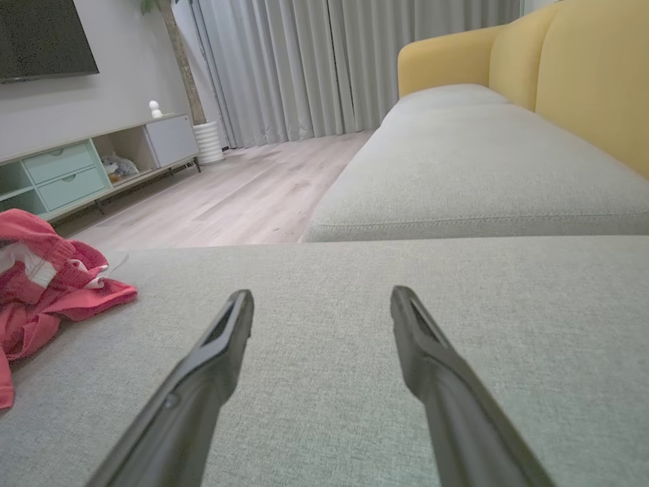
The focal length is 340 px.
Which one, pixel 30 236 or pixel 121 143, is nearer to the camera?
pixel 30 236

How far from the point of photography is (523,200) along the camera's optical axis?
49.7 centimetres

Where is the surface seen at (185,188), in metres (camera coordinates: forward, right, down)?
(2.581, -1.048, -0.410)

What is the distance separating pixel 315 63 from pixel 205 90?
117.7 centimetres

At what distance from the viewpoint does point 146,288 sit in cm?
36.0

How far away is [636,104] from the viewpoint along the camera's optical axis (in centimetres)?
61.5

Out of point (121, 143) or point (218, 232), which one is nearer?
point (218, 232)

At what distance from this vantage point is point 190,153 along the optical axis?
2.893m

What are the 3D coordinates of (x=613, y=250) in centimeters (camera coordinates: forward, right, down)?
(30.2, 25.7, 0.6)

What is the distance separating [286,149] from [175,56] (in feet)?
4.236

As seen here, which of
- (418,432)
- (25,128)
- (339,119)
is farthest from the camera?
(339,119)

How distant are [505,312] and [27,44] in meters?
2.821

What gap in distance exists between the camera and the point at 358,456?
0.156m

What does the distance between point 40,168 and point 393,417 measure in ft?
7.570

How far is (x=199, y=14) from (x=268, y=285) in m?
4.028

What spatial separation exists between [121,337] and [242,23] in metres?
3.833

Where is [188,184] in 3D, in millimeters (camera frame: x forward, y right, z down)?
(2702, -1068, -461)

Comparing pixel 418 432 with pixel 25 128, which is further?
pixel 25 128

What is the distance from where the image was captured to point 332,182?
2028 mm

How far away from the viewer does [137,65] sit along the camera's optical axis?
9.279 feet

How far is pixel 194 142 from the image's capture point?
116.05 inches

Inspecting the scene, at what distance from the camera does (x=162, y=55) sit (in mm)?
3095

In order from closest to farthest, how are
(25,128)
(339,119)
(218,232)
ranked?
(218,232)
(25,128)
(339,119)
